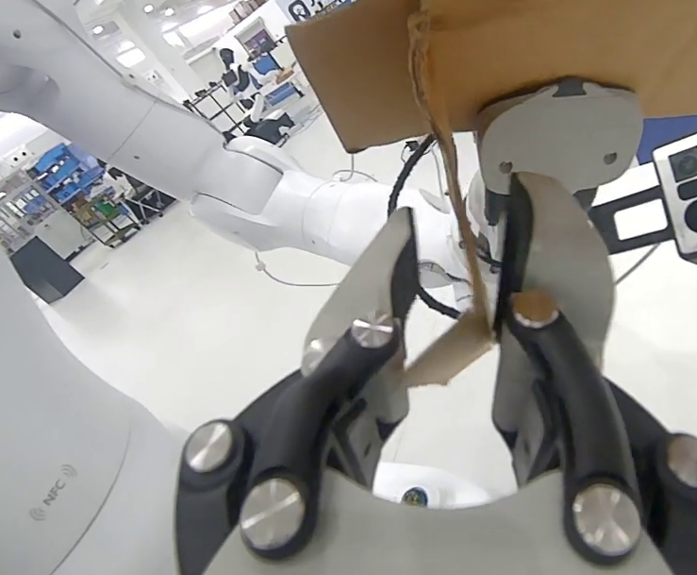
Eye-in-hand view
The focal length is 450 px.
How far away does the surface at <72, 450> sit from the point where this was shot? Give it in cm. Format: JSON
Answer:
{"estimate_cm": 38.4}
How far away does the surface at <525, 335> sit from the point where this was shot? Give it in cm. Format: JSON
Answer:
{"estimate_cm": 8.0}
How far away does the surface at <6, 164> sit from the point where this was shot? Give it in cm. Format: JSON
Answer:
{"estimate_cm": 493.1}
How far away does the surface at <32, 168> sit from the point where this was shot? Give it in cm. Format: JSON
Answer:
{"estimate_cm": 506.9}
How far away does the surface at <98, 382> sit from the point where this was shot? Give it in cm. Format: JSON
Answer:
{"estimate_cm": 44.3}
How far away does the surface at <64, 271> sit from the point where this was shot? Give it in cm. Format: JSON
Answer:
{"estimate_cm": 496.9}
